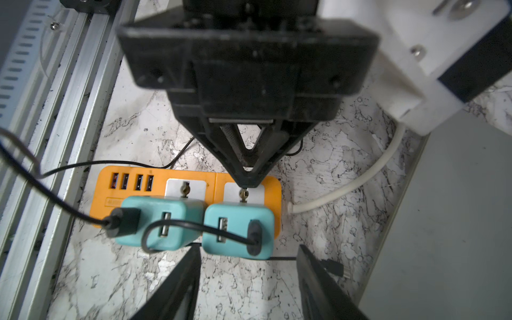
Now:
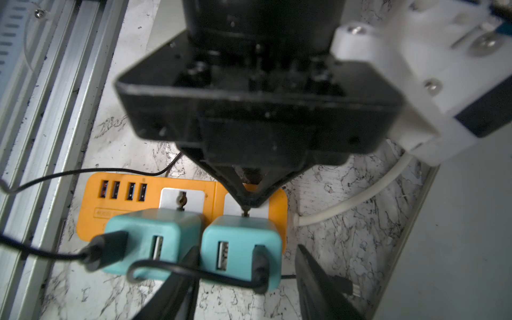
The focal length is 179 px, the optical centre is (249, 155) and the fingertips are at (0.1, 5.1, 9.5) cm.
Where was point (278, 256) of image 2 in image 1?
[271, 229]
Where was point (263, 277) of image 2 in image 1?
[256, 240]
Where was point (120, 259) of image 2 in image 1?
[134, 232]
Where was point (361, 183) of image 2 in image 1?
[350, 174]
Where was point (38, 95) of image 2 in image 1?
[52, 99]
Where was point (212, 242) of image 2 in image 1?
[213, 218]
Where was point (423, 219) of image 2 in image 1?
[407, 205]
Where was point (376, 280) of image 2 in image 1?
[365, 263]
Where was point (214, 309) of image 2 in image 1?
[215, 293]
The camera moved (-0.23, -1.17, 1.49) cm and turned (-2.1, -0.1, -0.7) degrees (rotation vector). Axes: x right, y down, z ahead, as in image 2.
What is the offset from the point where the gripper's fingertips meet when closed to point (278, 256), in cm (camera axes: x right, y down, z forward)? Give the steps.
Match in image 1: (271, 229)
Lens distortion: small
With the camera's turn undone = (271, 229) rotated by (2.1, 0.1, 0.7) degrees = (270, 222)
Parallax in y = 222 - 256 = -34 px
Pixels from centre = 222 - 155 = 67 px
Depth = (focal length · move down - pixels from centre · move ahead) / parallax = (179 · (-1.17) - 67 · 1.49) / (-34) = (-209.43 - 99.83) / (-34) = -309.26 / (-34) = 9.1 cm
Right of the camera ≈ 1.5 cm
Down from the camera ≈ 4.8 cm
From the fingertips = (right, down, depth) - fingertips = (1.5, 4.8, 9.1) - (0.1, 5.1, 9.5) = (1.4, -0.3, -0.4) cm
Between the fingers? yes
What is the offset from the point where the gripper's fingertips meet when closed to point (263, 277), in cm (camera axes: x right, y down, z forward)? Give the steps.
Match in image 1: (256, 240)
Lens distortion: small
With the camera's turn undone = (256, 240) rotated by (2.1, 0.1, 0.7) degrees = (255, 232)
Parallax in y = 232 - 277 = -45 px
Pixels from centre = 232 - 155 = 77 px
Depth = (focal length · move down - pixels from centre · move ahead) / parallax = (179 · (-1.17) - 77 · 1.49) / (-45) = (-209.43 - 114.73) / (-45) = -324.16 / (-45) = 7.2 cm
Right of the camera ≈ 0.5 cm
Down from the camera ≈ 4.6 cm
From the fingertips = (right, down, depth) - fingertips = (0.5, 4.6, 7.2) - (0.1, 5.1, 9.5) = (0.4, -0.5, -2.3) cm
Between the fingers? maybe
